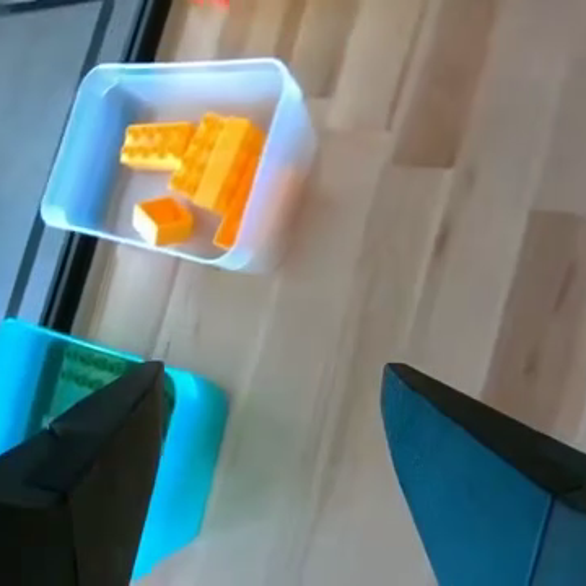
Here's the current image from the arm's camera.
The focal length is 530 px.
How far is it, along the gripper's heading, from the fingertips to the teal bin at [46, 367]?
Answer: 29.5 cm
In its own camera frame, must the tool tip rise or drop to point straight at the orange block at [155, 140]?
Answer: up
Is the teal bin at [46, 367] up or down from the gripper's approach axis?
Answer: down
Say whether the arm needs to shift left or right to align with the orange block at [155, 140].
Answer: left
